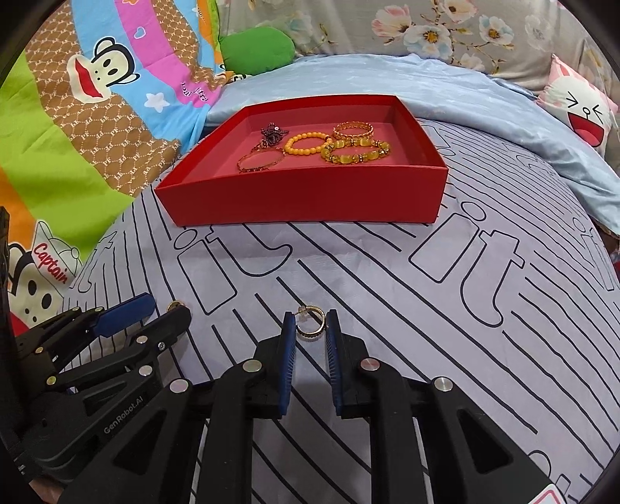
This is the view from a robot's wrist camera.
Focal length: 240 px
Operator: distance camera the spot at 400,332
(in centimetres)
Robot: I'd estimate 12.6 centimetres.
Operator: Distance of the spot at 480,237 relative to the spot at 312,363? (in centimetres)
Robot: Somewhere around 15.8 centimetres.
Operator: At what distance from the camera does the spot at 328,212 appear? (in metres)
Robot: The camera is 0.177 metres from the spot at 328,212.
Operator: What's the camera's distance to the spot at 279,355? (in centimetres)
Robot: Maybe 8.6 centimetres.
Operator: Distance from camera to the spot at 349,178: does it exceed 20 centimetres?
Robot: no
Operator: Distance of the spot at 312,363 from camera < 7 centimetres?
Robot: no
